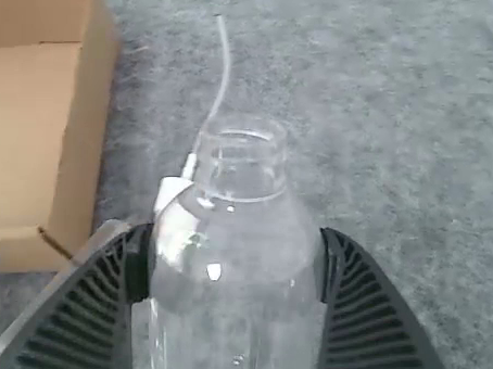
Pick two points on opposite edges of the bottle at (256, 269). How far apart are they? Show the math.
Real span: about 4.3 cm
Opposite edges: (150, 269), (316, 269)
Apparent span = 316 - 150 = 166 px
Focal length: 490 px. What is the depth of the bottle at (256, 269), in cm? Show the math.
Depth = focal length * real span / apparent span = 490 * 4.3 / 166 = 12.7 cm
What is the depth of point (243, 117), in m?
0.280
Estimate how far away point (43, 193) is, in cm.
26.5
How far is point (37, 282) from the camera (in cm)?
24.3
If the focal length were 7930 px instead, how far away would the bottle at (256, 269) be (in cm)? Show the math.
Depth = focal length * real span / apparent span = 7930 * 4.3 / 166 = 205.4 cm
